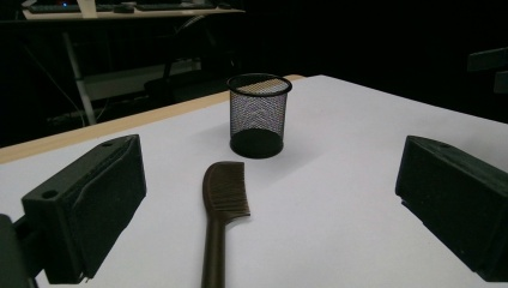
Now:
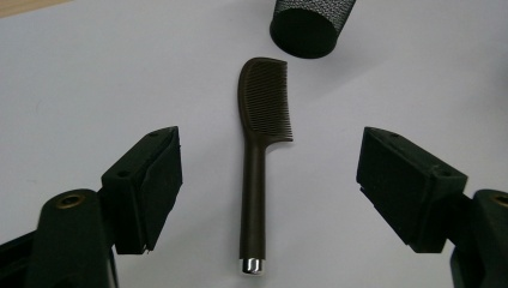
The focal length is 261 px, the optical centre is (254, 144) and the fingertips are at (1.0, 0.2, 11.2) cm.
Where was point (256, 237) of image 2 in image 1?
out of view
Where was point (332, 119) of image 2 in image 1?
[286, 196]
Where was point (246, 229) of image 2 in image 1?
[206, 286]
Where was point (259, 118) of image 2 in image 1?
[220, 201]
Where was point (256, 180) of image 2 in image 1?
[216, 246]
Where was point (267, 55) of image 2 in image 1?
[228, 160]
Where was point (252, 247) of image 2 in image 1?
out of view
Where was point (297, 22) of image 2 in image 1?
[249, 136]
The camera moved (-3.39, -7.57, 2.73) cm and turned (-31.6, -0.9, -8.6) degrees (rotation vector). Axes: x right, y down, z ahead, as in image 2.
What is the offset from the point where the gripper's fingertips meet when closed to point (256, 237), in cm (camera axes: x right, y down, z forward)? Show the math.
Match in image 1: out of view, so can't triangulate
Depth by eye ≈ 18.6 cm
Right of the camera = (x − centre x) × depth ÷ focal length = (256 − 254) × 18.6 ÷ 261 = 0.1 cm
Down from the camera = (y − centre y) × depth ÷ focal length = (237 − 144) × 18.6 ÷ 261 = 6.6 cm
From the fingertips = (right, down, depth) − fingertips = (0.1, 6.6, 18.6) − (1.0, 0.2, 11.2) = (-0.9, 6.4, 7.4) cm
Is that point where the fingertips would close? no
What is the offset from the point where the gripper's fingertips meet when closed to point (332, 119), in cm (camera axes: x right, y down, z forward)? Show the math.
Match in image 1: (286, 196)
Lens distortion: small
Without the rotation = (286, 196) rotated by (31.6, 0.9, 8.6) degrees = (295, 53)
Parallax in y = 53 − 119 = -66 px
Pixels from centre = 53 − 144 = -91 px
Depth = (focal length × move down − pixels from centre × move ahead) ÷ parallax = (261 × (-7.57) − (-91) × 2.73) ÷ (-66) = (-1975.77 − (-248.43)) ÷ (-66) = -1727.34 ÷ (-66) = 26.2 cm
Right of the camera = (x − centre x) × depth ÷ focal length = (332 − 254) × 26.2 ÷ 261 = 7.8 cm
Down from the camera = (y − centre y) × depth ÷ focal length = (119 − 144) × 26.2 ÷ 261 = -2.5 cm
From the fingertips = (right, down, depth) − fingertips = (7.8, -2.5, 26.2) − (1.0, 0.2, 11.2) = (6.8, -2.7, 15.0) cm
Is that point where the fingertips would close? no
